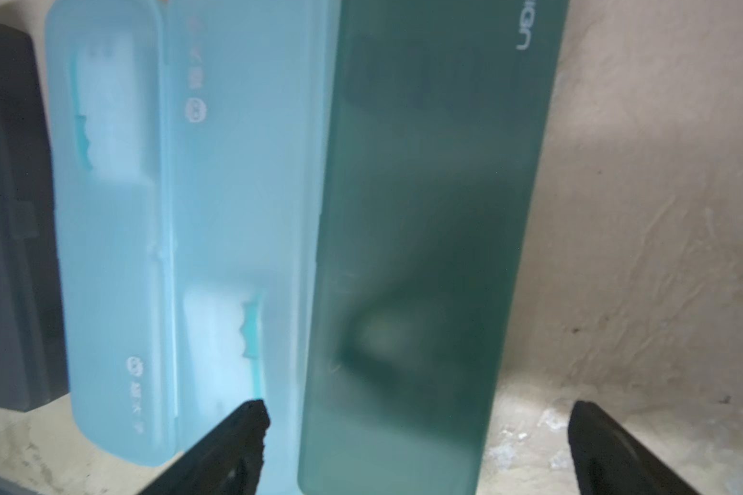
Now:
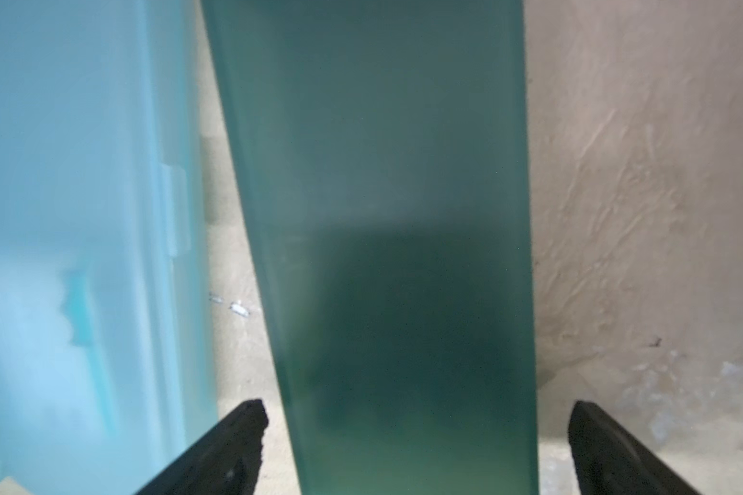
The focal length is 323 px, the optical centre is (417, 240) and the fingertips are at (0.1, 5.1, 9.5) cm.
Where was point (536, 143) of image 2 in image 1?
[604, 220]
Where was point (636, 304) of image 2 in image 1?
[702, 362]
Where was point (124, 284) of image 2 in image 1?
[284, 316]
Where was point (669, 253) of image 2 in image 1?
[733, 318]
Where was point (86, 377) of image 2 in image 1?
[249, 383]
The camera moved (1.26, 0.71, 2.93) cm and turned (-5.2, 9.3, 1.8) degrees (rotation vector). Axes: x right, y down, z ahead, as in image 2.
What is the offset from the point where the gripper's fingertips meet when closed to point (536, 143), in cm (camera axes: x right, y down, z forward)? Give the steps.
Same point in image 1: (604, 220)
Lens distortion: small, but non-square pixels can throw off triangulation
Estimated depth ≈ 9.3 cm
Right of the camera ≈ 3.4 cm
Down from the camera ≈ -2.6 cm
From the fingertips = (right, down, depth) - fingertips = (3.4, -2.6, 9.3) - (0.1, 5.1, 9.5) = (3.3, -7.7, -0.2) cm
Between the fingers? no
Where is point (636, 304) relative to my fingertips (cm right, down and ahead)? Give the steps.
Same point in image 1: (702, 362)
Lens distortion: small
Without the rotation = (702, 362) rotated by (5.2, -9.3, -1.8) degrees = (617, 311)
Parallax in x = 617 - 636 = -19 px
Pixels from centre = 617 - 417 = 200 px
Depth = (focal length × move right - pixels from centre × move ahead) / parallax = (323 × 1.26 - 200 × 2.93) / (-19) = (406.98 - 586) / (-19) = -179.02 / (-19) = 9.4 cm
Right of the camera ≈ 6.4 cm
Down from the camera ≈ 1.7 cm
From the fingertips = (right, down, depth) - fingertips = (6.4, 1.7, 9.4) - (0.1, 5.1, 9.5) = (6.3, -3.4, -0.1) cm
Between the fingers? no
